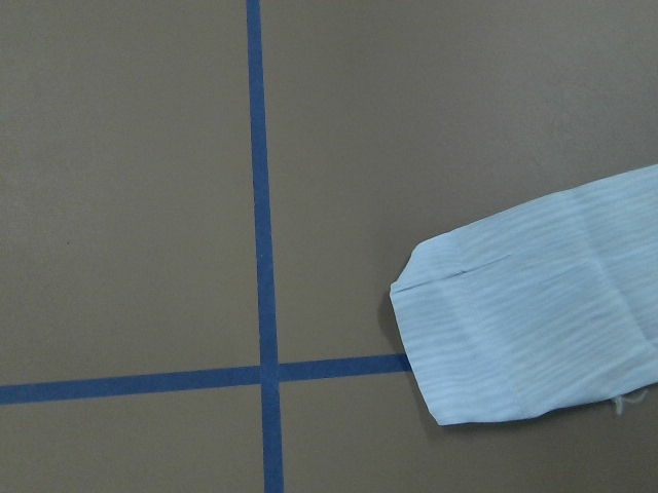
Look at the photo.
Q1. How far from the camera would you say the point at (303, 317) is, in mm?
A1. 277 millimetres

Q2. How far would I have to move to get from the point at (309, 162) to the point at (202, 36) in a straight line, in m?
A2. 0.126 metres

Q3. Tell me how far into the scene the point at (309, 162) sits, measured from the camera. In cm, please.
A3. 31.0 centimetres

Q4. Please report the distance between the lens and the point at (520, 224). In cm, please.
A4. 29.9 centimetres

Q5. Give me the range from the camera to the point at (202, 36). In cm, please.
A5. 33.8 centimetres

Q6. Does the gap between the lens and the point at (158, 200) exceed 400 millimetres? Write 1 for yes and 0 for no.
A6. 0

